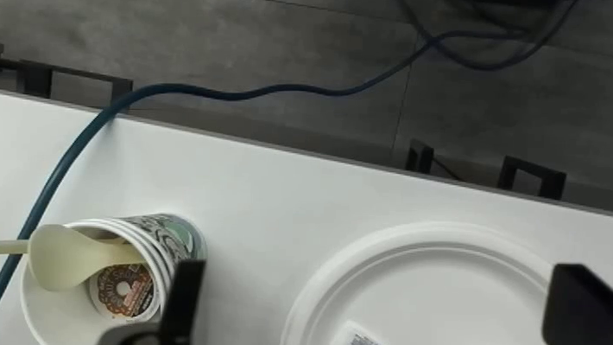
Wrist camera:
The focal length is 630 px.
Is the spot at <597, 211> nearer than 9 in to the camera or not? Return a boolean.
False

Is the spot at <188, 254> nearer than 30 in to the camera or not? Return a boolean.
True

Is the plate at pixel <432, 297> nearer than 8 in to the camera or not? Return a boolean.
False

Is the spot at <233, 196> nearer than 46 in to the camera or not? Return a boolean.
True

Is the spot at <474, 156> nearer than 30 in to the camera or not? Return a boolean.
False

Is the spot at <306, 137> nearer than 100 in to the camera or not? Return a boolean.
True

